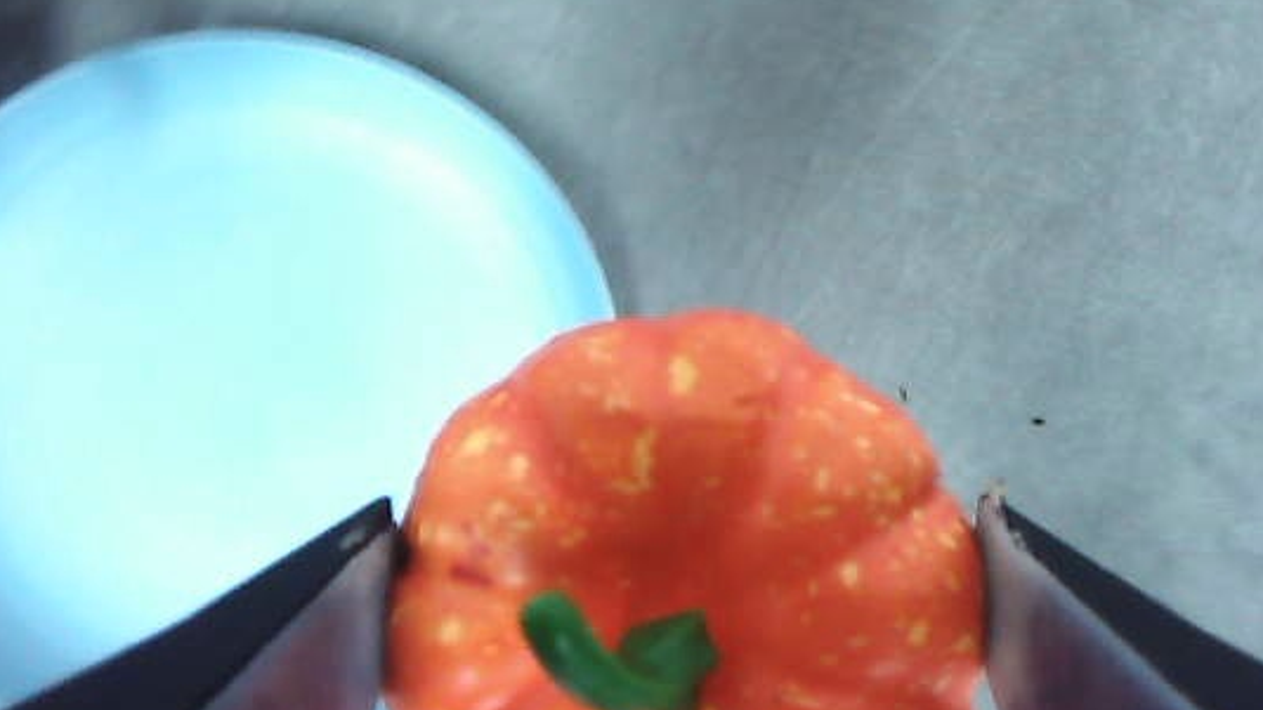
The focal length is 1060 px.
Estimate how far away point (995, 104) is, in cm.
38.4
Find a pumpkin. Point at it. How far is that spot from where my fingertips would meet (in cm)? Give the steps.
Where the fingertips would meet: pixel (686, 527), depth ≈ 13.4 cm
Pumpkin: pixel (683, 574), depth ≈ 12.1 cm
Ahead = object depth − fingertip depth = 12.1 − 13.4 = -1.3 cm
Right of the fingertips ≈ 0.0 cm
Down from the fingertips ≈ 0.3 cm
Distance = √(ahead² + right² + down²) = √((-1.3)² + 0.0² + 0.3²) = 1.3 cm
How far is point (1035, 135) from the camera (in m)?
0.388
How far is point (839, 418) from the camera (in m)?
0.127
